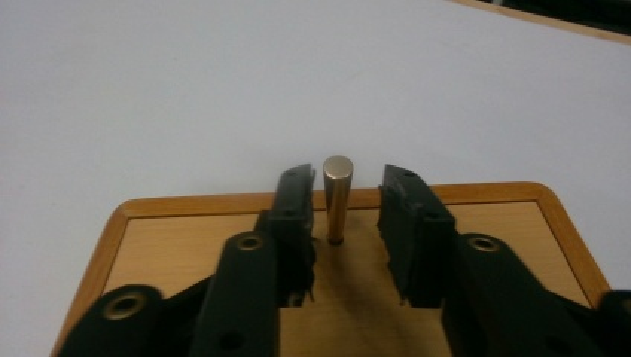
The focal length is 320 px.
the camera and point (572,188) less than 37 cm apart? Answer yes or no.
yes
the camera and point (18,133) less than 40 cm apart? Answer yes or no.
yes
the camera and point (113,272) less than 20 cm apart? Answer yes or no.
yes
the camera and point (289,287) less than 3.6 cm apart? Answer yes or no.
no
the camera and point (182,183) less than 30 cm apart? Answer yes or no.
yes
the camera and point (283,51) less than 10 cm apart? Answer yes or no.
no
